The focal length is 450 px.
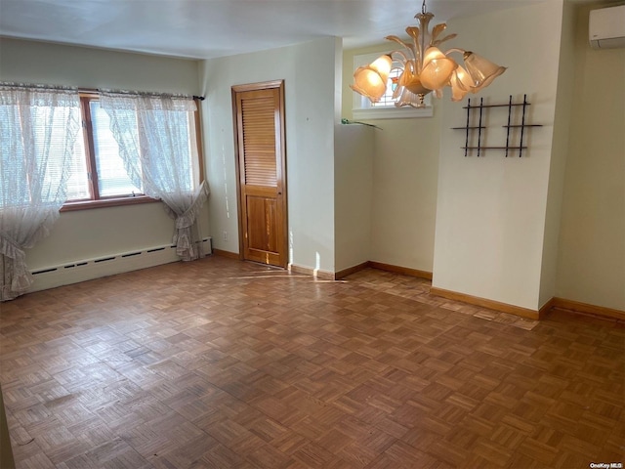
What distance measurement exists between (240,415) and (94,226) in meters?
3.30

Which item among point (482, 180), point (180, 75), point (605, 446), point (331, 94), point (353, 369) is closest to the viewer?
point (605, 446)

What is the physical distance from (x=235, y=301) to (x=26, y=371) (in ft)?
5.63

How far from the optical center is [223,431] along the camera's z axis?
2.31 meters

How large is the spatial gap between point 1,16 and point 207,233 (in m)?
3.16

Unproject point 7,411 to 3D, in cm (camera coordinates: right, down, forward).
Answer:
(-170, 98, 249)

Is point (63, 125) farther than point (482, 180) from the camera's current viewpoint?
Yes

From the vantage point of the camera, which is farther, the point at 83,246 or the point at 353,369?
the point at 83,246

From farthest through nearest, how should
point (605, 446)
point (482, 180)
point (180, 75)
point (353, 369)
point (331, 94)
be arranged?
1. point (180, 75)
2. point (331, 94)
3. point (482, 180)
4. point (353, 369)
5. point (605, 446)

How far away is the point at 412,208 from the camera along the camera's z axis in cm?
480

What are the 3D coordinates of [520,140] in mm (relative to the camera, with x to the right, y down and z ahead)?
(1622, -737, 3502)

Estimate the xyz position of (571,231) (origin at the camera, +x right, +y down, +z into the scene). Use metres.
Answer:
(2.18, -0.03, 3.76)

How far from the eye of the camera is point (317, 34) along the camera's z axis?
13.8 feet

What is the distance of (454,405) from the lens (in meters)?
2.50

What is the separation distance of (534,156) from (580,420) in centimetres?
195

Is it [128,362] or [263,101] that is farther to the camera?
[263,101]

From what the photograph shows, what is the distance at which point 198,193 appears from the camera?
567cm

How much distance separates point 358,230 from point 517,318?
1.90 meters

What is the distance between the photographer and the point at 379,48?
4727 millimetres

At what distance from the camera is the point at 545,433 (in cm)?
226

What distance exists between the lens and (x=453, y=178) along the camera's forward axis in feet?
12.9

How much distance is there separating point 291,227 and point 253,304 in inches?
49.2

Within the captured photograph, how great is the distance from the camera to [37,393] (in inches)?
106
